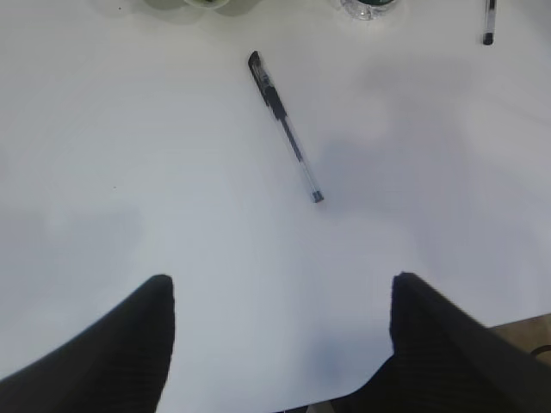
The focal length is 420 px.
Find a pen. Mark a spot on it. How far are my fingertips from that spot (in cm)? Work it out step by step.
Where the fingertips would meet: at (284, 303), depth ~ 12.0 cm
Pen: at (269, 92), depth ~ 38.3 cm
Forward = object depth - fingertip depth = 38.3 - 12.0 = 26.3 cm
Right of the fingertips ~ -0.9 cm
Down from the fingertips ~ -12.2 cm
Total distance = sqrt(forward**2 + right**2 + down**2) = sqrt(26.3**2 + (-0.9)**2 + (-12.2)**2) = 29.0 cm
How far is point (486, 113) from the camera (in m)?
0.395
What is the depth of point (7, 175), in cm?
36.1
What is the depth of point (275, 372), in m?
0.339
